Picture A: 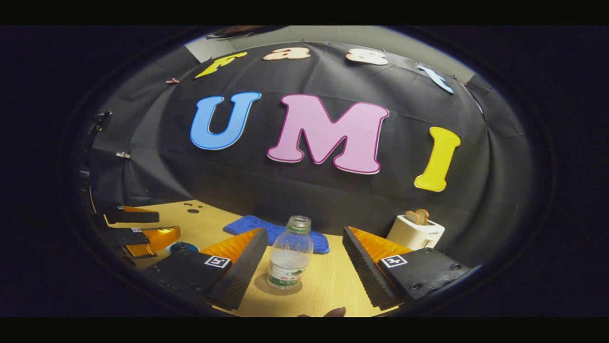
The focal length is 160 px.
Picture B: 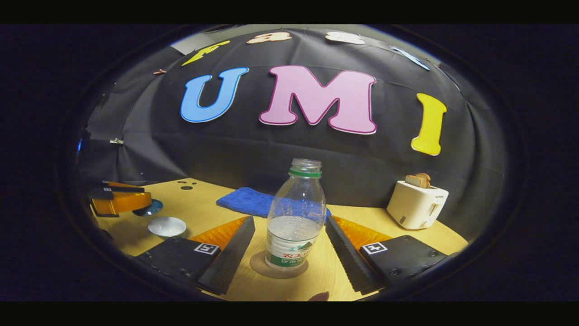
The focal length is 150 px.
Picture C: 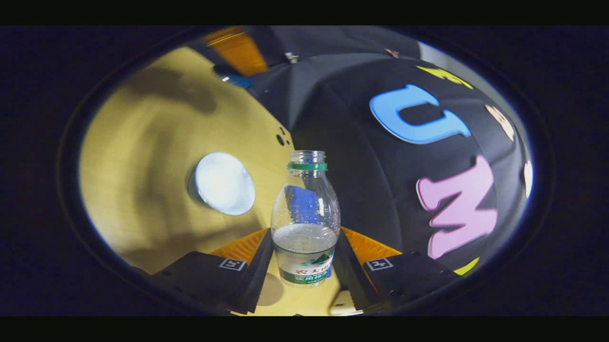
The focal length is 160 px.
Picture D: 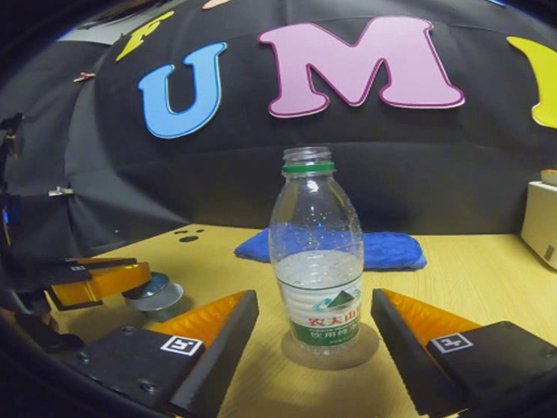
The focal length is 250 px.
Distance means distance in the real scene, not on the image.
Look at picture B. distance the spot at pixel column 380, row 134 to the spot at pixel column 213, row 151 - 71.7cm.
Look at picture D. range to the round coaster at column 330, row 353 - 18.2cm.
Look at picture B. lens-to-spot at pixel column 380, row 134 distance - 49.0cm.
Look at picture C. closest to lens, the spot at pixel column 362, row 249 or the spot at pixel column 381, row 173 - The spot at pixel column 362, row 249.
